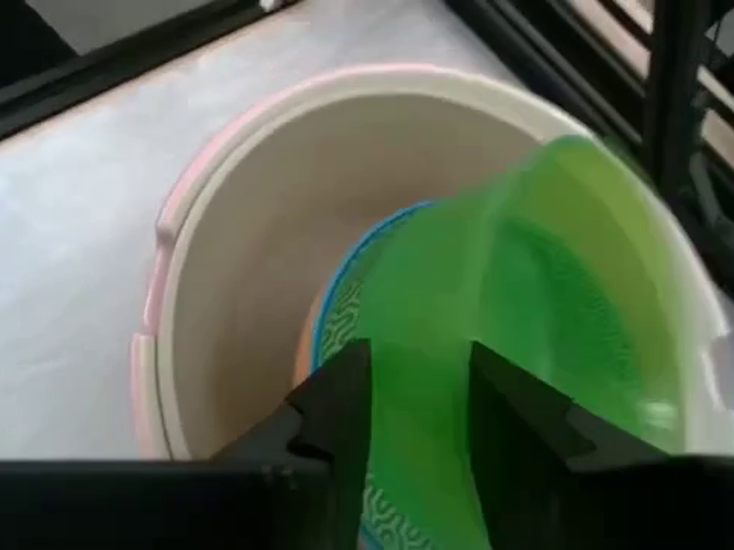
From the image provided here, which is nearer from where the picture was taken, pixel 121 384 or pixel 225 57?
pixel 121 384

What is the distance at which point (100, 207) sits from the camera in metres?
0.225

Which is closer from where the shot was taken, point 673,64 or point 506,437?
point 506,437

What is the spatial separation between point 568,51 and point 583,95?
3.8cm

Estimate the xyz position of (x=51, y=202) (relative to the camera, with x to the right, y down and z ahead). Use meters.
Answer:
(-0.141, -0.032, 0.217)

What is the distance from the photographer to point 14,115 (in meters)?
0.224

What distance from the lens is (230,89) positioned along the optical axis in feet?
0.903

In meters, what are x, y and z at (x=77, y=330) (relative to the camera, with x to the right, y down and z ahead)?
(-0.119, 0.023, 0.201)

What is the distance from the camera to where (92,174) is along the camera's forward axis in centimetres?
22.9

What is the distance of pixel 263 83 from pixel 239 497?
0.935 feet

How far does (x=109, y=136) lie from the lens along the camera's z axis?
23.9cm

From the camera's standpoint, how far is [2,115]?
0.223 m

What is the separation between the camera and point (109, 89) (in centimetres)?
24.9

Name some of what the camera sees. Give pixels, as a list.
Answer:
- green bowl [560, 291]
- patterned light blue bowl [340, 306]
- slightly smaller pale bowl [253, 199]

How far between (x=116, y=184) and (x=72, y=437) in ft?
0.377

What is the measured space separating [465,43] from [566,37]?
70mm

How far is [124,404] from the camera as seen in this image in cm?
19.6

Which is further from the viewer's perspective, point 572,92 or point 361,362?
point 572,92
